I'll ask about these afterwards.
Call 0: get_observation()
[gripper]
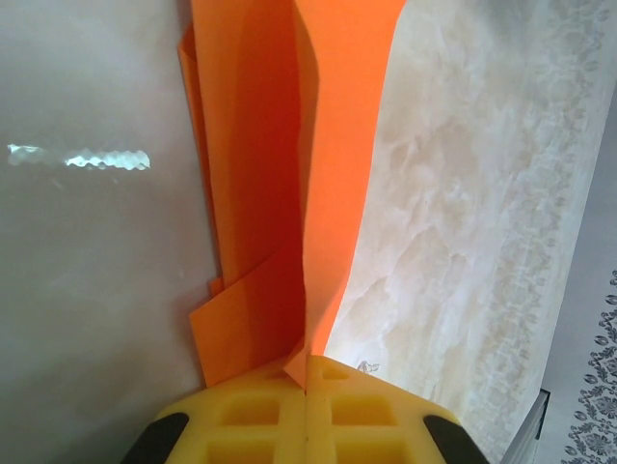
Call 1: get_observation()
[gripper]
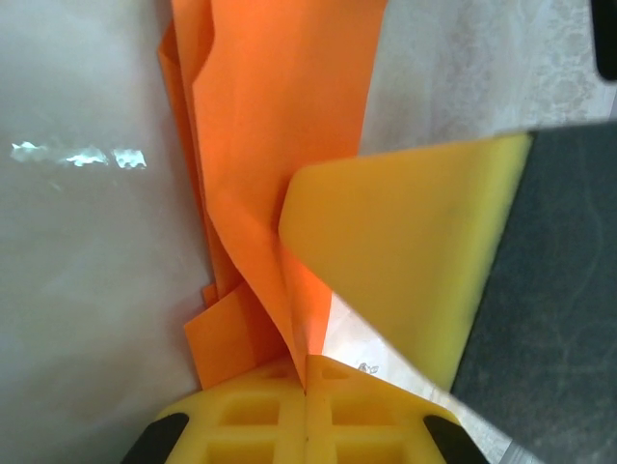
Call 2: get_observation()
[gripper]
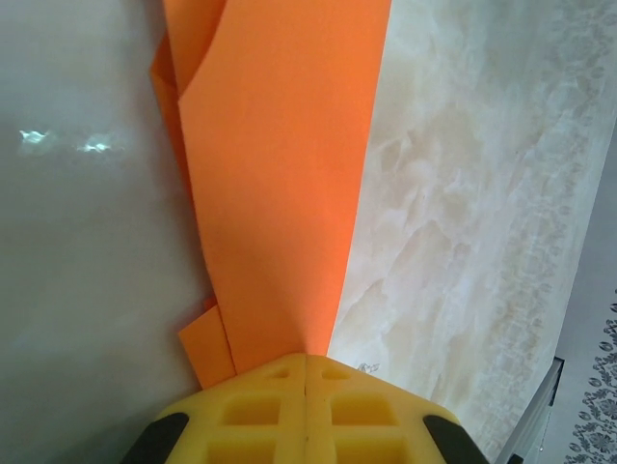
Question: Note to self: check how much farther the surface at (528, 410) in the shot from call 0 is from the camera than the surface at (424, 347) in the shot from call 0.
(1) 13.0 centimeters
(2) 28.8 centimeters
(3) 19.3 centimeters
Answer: 2

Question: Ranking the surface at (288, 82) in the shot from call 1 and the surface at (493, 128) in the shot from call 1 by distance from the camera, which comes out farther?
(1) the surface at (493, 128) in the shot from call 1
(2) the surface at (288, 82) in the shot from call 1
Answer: 1

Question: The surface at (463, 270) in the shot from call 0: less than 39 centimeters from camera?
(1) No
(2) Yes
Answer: 2

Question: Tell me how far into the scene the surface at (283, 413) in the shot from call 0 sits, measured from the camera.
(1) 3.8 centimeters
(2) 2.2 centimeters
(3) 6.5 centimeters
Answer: 3

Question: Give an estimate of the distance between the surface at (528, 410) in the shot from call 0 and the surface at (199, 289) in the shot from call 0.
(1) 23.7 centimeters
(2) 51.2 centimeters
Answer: 2

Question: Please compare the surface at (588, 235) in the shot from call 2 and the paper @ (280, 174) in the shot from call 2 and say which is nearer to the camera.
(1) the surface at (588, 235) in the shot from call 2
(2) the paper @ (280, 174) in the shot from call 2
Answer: 2

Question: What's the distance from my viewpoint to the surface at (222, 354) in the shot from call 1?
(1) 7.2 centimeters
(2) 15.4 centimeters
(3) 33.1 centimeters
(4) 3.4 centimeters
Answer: 1

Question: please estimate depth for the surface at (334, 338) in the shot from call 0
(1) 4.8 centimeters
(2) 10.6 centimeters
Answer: 2

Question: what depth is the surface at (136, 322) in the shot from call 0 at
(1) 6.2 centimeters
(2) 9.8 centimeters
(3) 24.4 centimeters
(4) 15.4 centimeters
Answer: 1

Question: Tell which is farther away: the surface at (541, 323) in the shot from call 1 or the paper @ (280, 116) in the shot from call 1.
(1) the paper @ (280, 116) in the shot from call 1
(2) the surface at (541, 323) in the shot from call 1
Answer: 1

